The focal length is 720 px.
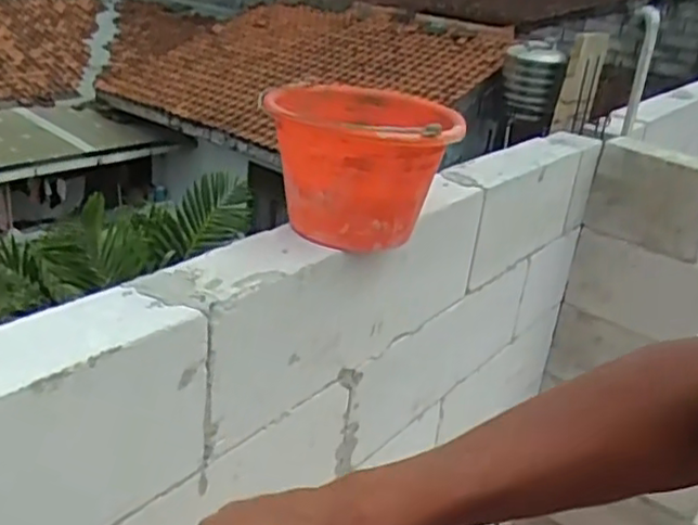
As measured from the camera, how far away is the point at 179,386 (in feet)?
2.343

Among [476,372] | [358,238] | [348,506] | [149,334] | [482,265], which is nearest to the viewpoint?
[348,506]

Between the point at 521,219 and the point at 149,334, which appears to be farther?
the point at 521,219

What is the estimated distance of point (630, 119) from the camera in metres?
1.557

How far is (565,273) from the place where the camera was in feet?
5.084

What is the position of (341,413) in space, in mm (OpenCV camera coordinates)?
(-10, 211, 1006)

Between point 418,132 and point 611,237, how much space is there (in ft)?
2.828

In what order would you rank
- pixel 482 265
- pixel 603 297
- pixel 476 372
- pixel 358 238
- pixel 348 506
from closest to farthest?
pixel 348 506 < pixel 358 238 < pixel 482 265 < pixel 476 372 < pixel 603 297

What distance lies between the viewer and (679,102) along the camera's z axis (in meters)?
1.905

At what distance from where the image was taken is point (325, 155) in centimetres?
79.5

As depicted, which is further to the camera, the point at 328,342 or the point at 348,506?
the point at 328,342

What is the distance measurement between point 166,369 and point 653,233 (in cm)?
111.5

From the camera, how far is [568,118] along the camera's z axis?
148.6 centimetres

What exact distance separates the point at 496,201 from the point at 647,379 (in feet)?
2.658

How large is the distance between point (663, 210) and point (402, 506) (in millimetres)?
1235

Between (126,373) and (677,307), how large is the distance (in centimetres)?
124.1

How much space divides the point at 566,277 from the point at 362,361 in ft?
2.370

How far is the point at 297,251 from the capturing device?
84.2 cm

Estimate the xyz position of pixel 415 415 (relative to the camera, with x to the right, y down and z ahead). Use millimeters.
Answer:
(111, 256, 1205)

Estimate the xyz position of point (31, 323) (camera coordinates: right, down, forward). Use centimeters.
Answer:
(-28.6, 5.5, 65.1)

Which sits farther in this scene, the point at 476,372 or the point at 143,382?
the point at 476,372

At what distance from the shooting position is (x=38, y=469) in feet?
2.004

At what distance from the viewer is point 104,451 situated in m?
0.665
